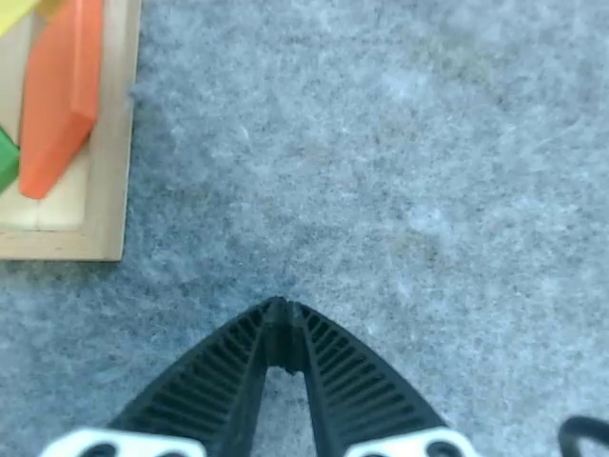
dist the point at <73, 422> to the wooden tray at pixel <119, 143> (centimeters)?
9.0 centimeters.
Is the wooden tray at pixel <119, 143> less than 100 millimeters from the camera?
No.
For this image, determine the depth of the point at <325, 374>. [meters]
0.094 meters.
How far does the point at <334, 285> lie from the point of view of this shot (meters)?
0.133 meters.
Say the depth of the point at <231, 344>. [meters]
0.104 meters.
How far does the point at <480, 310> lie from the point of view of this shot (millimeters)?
128 millimeters.
